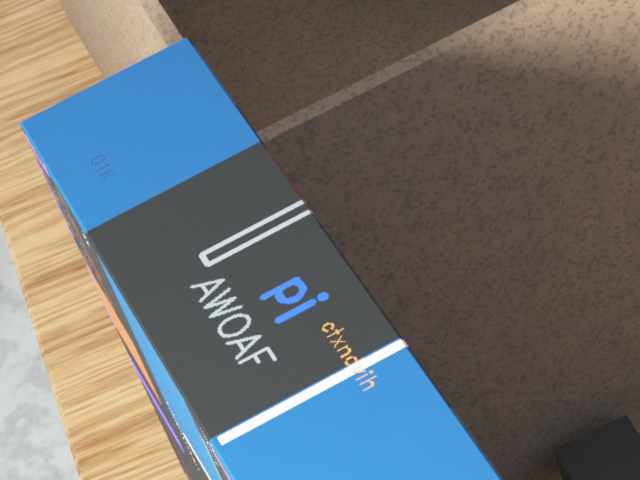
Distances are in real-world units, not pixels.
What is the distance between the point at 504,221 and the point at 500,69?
6.6cm

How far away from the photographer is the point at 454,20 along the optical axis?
1.141 metres

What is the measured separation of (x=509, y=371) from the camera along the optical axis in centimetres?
91.1

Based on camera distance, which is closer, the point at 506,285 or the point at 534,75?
the point at 534,75

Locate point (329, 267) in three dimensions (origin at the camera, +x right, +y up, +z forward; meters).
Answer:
(0.002, -0.007, 0.663)

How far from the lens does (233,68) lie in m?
1.156

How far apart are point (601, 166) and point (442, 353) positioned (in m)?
0.088

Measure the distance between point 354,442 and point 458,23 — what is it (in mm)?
541

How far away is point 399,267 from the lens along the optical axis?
85.5 centimetres

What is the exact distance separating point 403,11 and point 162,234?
48.5 centimetres

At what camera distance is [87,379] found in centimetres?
105.2

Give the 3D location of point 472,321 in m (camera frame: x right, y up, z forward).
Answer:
(0.054, -0.029, 0.887)

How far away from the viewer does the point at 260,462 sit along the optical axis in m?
0.624

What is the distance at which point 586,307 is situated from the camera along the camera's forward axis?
0.907 meters

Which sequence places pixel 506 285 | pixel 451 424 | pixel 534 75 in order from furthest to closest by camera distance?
1. pixel 506 285
2. pixel 534 75
3. pixel 451 424

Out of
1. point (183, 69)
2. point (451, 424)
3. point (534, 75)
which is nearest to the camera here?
point (451, 424)

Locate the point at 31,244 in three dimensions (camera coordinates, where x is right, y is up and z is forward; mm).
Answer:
(-128, -2, 1115)

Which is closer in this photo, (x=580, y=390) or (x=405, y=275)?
(x=405, y=275)

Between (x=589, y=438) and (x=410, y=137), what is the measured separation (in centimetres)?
17.5

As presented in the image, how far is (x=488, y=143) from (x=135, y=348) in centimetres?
15.6

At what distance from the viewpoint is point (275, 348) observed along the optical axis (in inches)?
25.53

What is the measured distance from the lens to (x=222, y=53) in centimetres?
116.5
